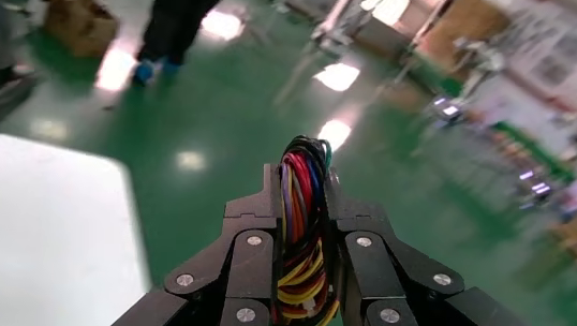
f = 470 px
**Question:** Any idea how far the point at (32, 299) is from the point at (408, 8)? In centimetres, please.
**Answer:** 577.7

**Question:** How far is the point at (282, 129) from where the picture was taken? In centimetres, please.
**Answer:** 305.9

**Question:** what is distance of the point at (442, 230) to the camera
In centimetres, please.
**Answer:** 316.7

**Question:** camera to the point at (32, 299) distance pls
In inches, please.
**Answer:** 27.1

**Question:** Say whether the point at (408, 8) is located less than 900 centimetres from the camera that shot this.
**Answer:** yep

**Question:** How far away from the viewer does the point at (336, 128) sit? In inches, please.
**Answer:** 141.8

